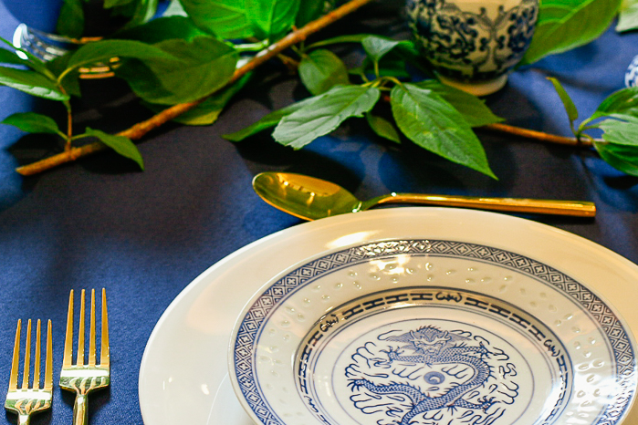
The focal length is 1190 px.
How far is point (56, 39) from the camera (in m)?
0.83
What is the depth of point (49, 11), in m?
0.81
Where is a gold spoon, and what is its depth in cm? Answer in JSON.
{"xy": [342, 202], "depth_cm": 71.0}
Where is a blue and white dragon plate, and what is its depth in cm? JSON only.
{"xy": [433, 367], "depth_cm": 58.5}
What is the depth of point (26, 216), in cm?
71.3
